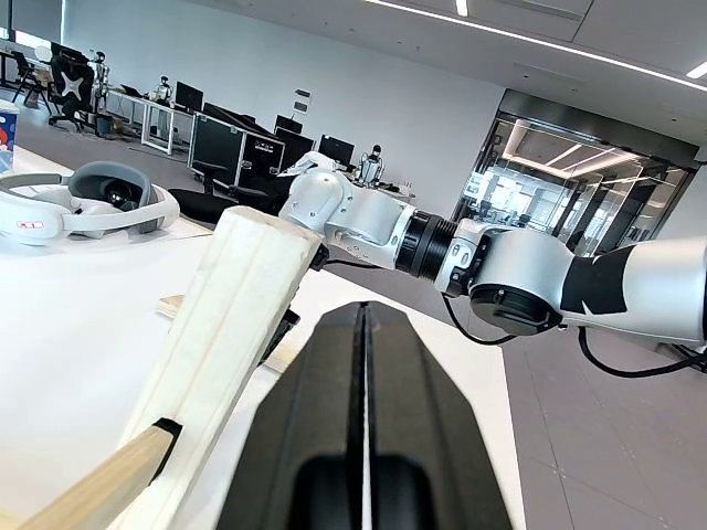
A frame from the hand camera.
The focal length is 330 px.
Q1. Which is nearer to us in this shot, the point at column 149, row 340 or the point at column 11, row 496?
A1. the point at column 11, row 496

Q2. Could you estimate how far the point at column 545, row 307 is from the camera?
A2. 27.4 centimetres

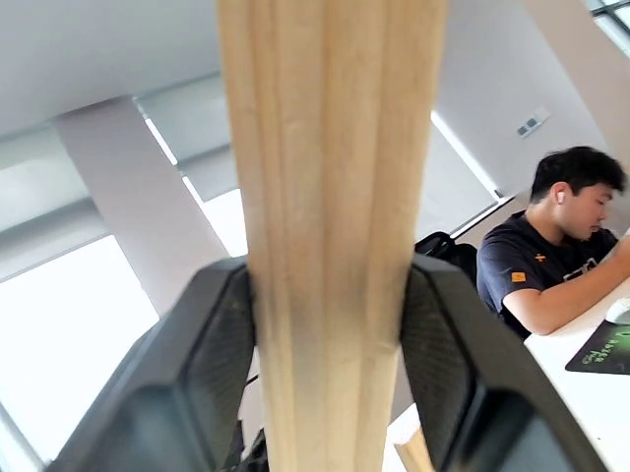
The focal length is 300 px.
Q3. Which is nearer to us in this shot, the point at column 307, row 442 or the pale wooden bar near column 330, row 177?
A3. the pale wooden bar near column 330, row 177

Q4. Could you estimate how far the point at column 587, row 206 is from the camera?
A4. 87.0 centimetres

